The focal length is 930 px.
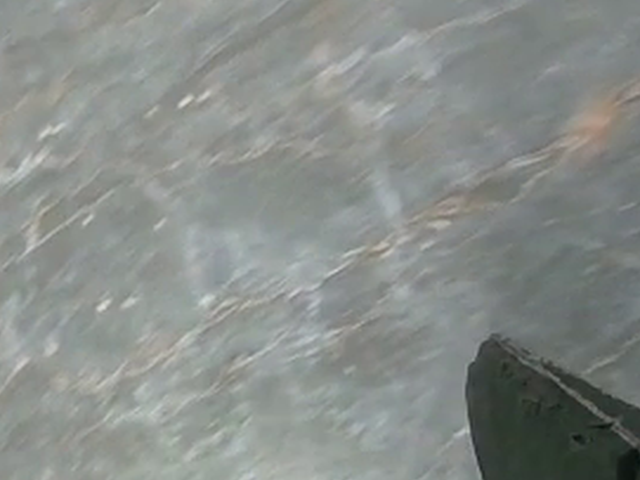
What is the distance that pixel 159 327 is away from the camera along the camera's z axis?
0.31m

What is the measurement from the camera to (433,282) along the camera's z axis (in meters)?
0.28

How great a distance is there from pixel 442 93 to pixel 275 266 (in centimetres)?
7.5

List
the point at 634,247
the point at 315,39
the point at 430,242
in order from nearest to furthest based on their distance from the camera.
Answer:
the point at 634,247
the point at 430,242
the point at 315,39

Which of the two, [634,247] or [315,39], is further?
[315,39]

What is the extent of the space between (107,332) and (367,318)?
0.09 metres

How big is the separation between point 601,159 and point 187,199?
0.13m

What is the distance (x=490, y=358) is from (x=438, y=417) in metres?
0.13

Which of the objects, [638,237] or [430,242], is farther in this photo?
[430,242]

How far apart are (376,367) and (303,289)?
0.03 metres

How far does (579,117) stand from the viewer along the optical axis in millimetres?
276

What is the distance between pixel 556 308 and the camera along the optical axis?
0.874ft

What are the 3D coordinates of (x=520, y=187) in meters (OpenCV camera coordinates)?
(0.058, -0.015, 0.277)

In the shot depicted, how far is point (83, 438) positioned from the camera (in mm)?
311

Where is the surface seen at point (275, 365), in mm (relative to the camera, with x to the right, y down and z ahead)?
(-15, 39, 292)

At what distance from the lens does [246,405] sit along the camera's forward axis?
0.29m

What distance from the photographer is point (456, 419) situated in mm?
269

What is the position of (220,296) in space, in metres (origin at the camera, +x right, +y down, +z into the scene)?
(-0.033, 0.019, 0.304)

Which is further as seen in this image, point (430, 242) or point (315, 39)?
point (315, 39)

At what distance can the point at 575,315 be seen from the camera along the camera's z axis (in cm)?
26.4

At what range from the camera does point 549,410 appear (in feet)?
0.39

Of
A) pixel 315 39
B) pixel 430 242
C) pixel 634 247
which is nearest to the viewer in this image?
pixel 634 247

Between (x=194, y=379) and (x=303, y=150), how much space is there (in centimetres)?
8.3
